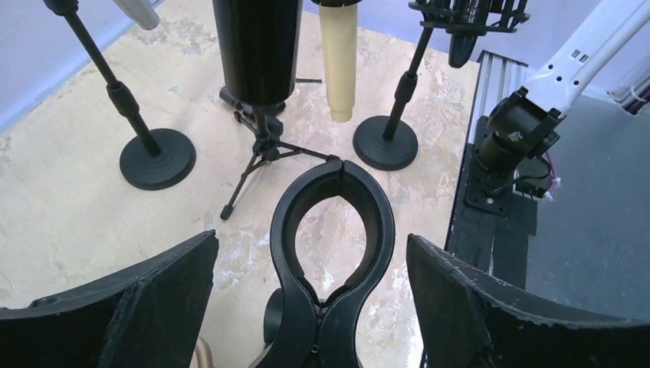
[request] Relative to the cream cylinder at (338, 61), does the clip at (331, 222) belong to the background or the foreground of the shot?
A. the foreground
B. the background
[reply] B
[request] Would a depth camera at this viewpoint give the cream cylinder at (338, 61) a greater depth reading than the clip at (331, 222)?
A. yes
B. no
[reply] B
